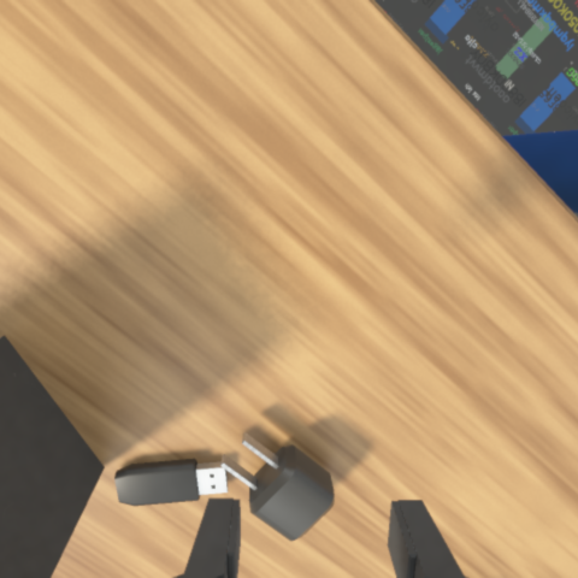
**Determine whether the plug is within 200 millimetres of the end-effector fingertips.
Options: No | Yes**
Yes

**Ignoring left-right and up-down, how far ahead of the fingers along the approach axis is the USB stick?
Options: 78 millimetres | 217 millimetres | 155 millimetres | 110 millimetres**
78 millimetres

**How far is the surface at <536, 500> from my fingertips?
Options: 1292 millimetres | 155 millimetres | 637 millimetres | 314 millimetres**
155 millimetres

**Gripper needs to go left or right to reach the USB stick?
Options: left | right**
left

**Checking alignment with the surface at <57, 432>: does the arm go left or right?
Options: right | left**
left

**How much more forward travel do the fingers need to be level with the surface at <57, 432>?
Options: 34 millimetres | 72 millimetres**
72 millimetres

